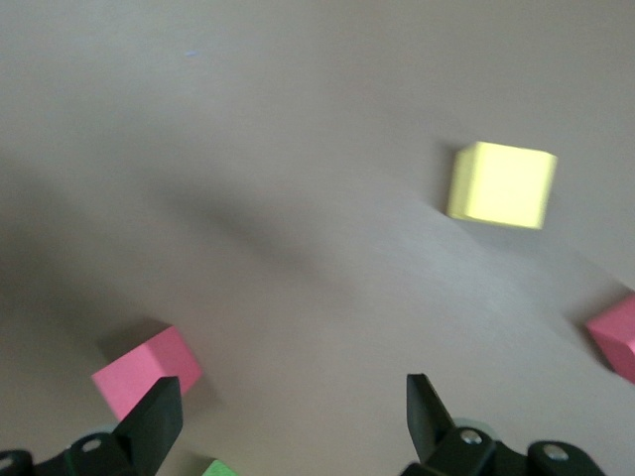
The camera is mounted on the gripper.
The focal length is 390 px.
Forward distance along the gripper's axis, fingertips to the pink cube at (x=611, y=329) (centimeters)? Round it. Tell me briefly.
Roughly 18 cm ahead of the tips.
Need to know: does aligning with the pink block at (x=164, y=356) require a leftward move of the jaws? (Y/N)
Y.
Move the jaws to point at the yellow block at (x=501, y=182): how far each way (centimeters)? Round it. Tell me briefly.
16 cm right and 9 cm up.
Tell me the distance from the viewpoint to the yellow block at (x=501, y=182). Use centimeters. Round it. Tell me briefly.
It's about 32 cm away.
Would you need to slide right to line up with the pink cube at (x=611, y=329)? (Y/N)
Y.
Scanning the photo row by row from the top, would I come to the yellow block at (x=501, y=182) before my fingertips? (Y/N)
Y.
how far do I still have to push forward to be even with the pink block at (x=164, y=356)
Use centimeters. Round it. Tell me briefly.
Roughly 19 cm.
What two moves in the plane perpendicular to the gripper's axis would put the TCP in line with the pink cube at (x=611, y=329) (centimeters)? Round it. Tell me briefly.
Move 28 cm right and 4 cm down.
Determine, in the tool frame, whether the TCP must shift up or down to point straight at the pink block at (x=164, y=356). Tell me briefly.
Move the gripper down.
